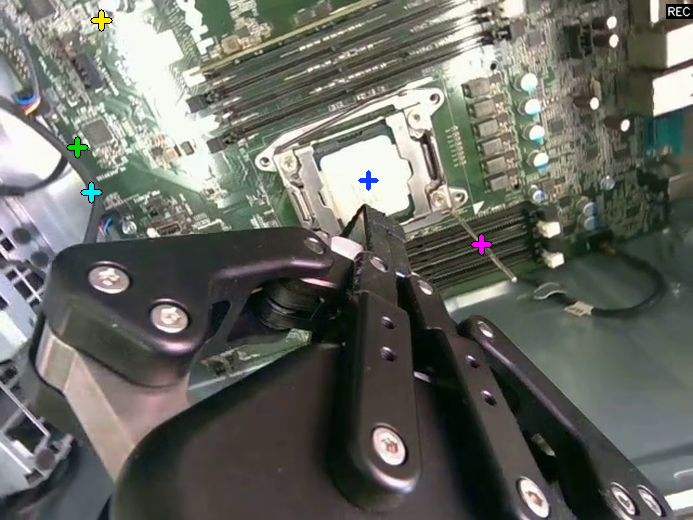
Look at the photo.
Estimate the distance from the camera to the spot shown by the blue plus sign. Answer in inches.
9.1 in.

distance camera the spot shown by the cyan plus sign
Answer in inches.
Roughly 8.7 in from the viewpoint.

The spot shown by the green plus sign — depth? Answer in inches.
Maybe 8.9 in.

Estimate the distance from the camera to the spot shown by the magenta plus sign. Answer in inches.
I'd say 10.1 in.

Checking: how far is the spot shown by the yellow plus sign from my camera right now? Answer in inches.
Around 7.9 in.

